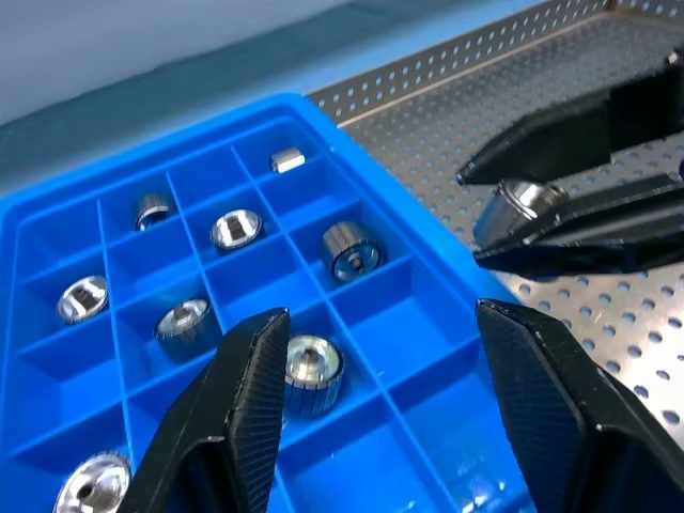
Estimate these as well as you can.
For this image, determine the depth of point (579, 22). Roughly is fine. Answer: 21 in
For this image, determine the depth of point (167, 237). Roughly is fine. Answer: 10 in
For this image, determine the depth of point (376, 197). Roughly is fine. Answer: 9 in
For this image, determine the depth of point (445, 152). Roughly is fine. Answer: 15 in
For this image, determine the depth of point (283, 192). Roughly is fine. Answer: 11 in
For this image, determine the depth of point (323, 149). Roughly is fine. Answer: 11 in
